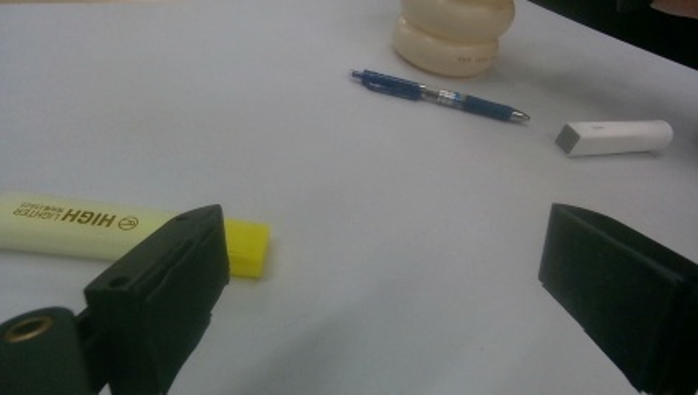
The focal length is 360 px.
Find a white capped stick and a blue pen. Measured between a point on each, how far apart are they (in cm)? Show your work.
White capped stick: pixel (614, 135), depth ≈ 25.7 cm
Blue pen: pixel (437, 92), depth ≈ 28.1 cm
Difference in the image plane ≈ 12.9 cm
Depth difference = 28.1 − 25.7 = 2.4 cm
Straight-line distance = √(difference in the image plane² + depth difference²) = √(12.9² + 2.4²) = 13.1 cm
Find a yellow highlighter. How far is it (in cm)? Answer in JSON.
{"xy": [73, 224], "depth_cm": 14.3}
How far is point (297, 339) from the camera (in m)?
0.14
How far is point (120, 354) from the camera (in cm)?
5.8
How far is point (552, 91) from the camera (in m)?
0.34
